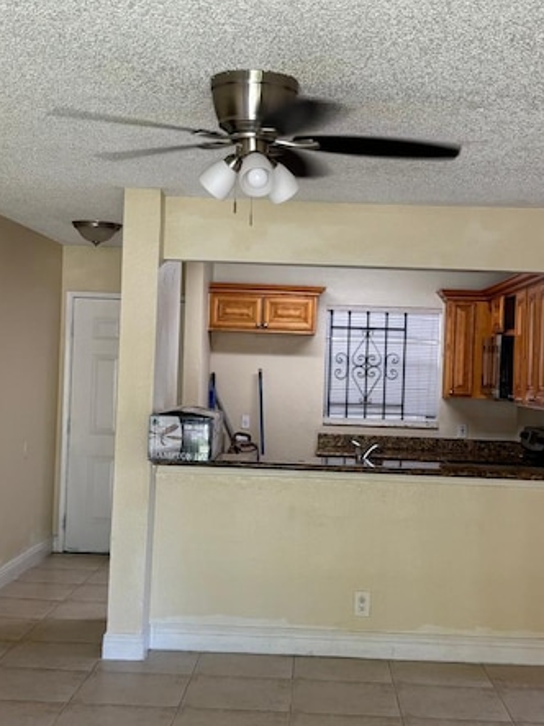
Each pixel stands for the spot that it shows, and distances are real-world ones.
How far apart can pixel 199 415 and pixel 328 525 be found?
91 cm

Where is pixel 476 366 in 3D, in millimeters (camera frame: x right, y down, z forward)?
(1637, 28, 7365)

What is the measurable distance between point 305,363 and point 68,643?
3553mm

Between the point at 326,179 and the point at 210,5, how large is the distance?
1.99 m

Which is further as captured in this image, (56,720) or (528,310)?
(528,310)

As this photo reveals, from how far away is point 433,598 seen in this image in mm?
4896

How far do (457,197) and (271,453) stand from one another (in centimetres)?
379

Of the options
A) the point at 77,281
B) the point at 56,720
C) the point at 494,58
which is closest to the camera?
the point at 494,58

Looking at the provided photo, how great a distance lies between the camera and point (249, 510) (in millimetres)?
4945

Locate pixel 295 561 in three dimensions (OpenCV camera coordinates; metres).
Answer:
(0.13, 1.06, 4.93)

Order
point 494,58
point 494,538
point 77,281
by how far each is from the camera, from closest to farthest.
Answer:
point 494,58
point 494,538
point 77,281

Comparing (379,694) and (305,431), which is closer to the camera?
(379,694)

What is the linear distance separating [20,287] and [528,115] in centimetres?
404

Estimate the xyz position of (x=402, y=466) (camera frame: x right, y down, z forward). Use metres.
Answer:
(0.78, 0.61, 5.45)

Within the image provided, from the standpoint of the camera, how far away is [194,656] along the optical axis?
486 cm

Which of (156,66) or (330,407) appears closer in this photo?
(156,66)

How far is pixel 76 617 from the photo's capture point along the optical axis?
5.58 m

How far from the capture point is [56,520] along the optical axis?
7.35 meters

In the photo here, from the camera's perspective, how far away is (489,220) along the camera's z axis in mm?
4876

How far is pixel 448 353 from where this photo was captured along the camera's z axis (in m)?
7.59

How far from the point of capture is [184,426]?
4866 mm

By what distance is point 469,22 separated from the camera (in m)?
2.43

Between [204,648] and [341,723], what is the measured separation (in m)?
1.19
